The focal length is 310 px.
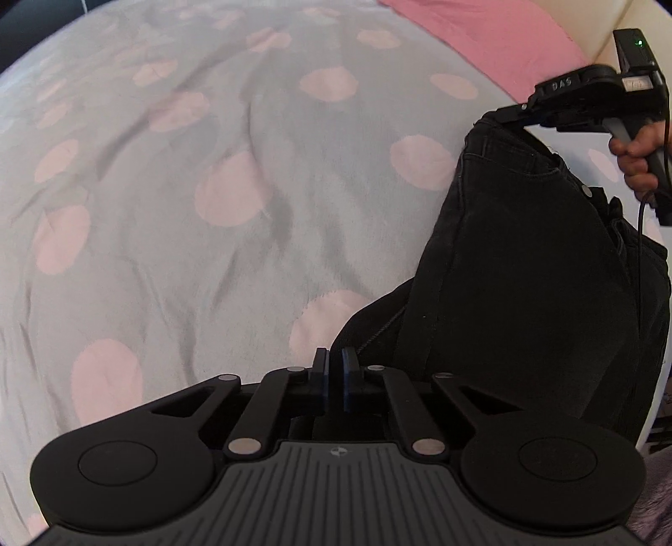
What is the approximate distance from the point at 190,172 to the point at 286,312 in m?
0.15

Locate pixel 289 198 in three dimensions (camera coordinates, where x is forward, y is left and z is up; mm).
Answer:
(241, 39, 64)

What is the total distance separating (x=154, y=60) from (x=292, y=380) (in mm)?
500

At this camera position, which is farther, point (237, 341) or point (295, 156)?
point (295, 156)

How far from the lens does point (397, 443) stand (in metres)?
0.06

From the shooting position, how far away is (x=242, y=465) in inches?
2.10

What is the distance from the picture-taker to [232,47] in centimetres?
33.8

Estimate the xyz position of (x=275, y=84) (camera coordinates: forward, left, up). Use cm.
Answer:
(30.2, 7.2, 22.2)

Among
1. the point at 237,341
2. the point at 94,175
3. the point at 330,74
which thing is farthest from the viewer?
the point at 330,74

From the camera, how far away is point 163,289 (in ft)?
0.66

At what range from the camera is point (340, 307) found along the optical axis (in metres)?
0.21

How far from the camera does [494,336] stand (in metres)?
0.18

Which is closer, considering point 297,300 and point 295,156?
point 297,300

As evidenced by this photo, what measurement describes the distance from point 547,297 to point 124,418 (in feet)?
0.81

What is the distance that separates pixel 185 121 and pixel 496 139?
30.6cm

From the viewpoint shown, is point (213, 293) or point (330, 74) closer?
point (213, 293)

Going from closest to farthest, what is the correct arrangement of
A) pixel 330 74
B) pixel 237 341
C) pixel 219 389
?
pixel 219 389 < pixel 237 341 < pixel 330 74

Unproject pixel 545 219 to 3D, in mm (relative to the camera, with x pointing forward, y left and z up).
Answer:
(214, -171, 50)

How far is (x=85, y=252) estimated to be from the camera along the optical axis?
202mm

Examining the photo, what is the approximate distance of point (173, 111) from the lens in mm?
275

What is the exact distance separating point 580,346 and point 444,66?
1.356 feet

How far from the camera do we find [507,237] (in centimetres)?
20.6

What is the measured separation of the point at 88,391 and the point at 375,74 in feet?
1.45
